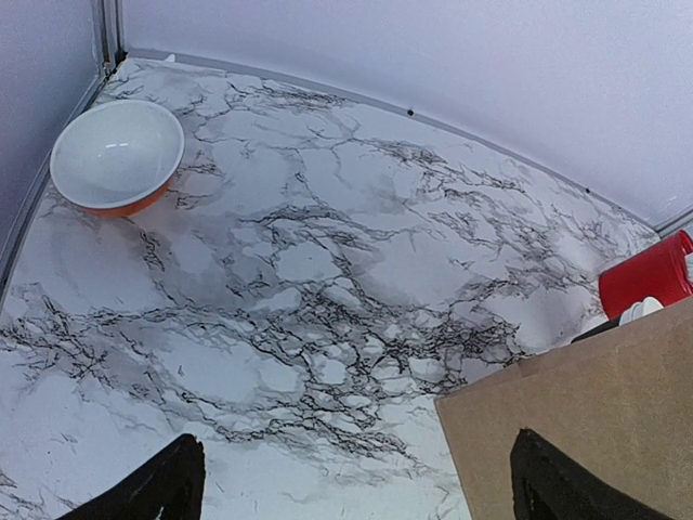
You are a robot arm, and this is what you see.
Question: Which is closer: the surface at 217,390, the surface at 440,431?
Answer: surface at 217,390

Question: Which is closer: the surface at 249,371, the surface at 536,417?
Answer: surface at 536,417

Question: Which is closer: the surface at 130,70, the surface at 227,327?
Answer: surface at 227,327

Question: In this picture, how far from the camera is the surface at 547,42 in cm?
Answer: 37.1

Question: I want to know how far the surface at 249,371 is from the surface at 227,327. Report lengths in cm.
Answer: 3.9

